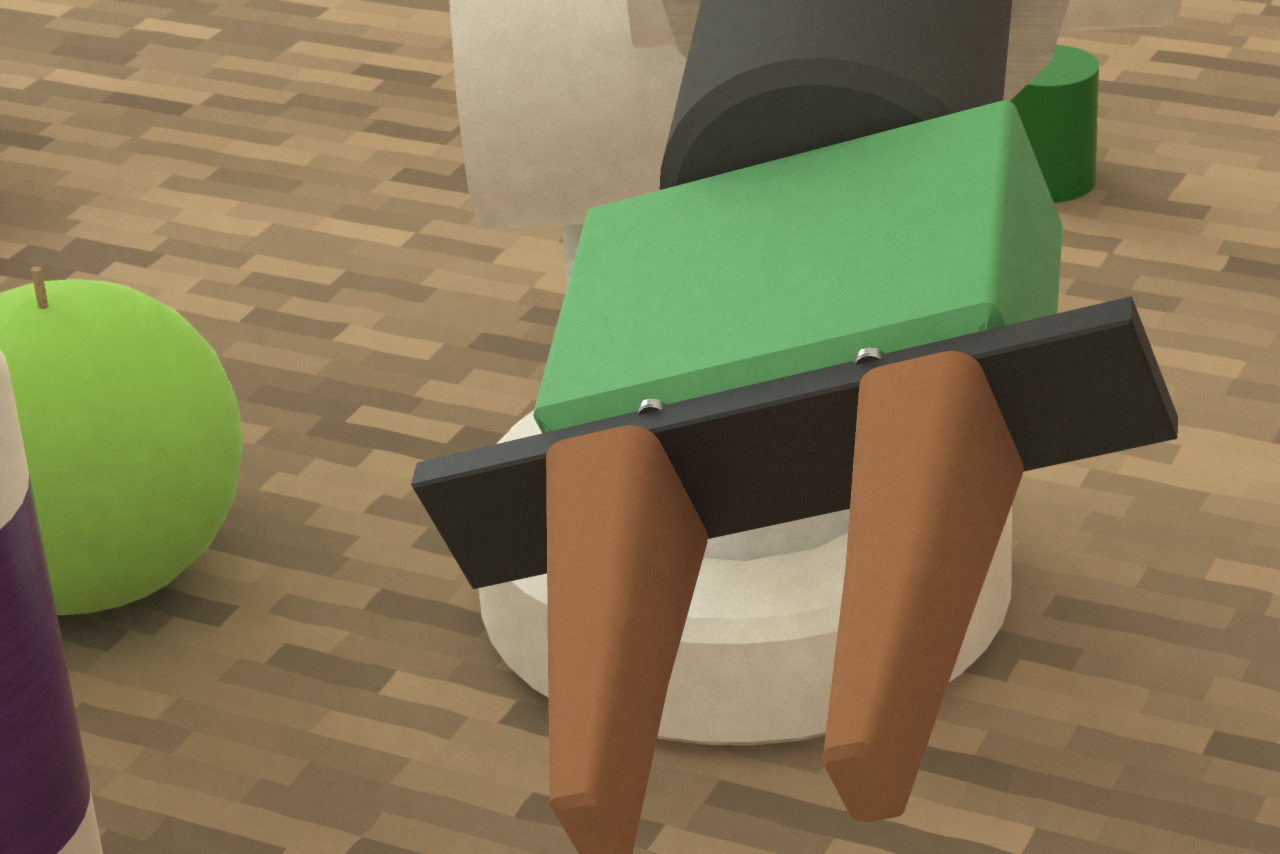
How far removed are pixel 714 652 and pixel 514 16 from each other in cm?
15.0

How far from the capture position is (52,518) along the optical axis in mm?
676

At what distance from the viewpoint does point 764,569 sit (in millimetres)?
658

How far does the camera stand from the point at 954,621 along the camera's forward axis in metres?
0.388

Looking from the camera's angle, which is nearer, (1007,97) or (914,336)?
(914,336)

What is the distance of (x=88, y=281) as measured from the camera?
0.711 metres

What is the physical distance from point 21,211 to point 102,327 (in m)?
0.240

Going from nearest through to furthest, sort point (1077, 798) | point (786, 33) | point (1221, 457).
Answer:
1. point (786, 33)
2. point (1077, 798)
3. point (1221, 457)

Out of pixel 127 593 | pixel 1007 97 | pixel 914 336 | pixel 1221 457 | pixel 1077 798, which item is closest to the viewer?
pixel 914 336

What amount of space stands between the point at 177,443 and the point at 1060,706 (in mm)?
214

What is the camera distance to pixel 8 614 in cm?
54.8

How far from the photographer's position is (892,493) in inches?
15.42

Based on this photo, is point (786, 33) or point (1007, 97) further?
point (1007, 97)

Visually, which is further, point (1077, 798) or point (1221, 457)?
point (1221, 457)

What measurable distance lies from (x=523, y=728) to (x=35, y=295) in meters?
0.158

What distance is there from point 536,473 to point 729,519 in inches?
1.16

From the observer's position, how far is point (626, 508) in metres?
0.412

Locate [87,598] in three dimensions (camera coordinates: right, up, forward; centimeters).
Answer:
(-13.1, -4.1, 69.5)

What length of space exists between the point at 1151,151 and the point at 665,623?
53.1 centimetres

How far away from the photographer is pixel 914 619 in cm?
37.7

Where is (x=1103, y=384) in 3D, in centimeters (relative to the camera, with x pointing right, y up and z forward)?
(6.4, 0.6, 40.6)

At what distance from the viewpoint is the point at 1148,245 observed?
2.799 feet

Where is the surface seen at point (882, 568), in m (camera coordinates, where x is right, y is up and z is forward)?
(0.032, -0.019, 0.383)
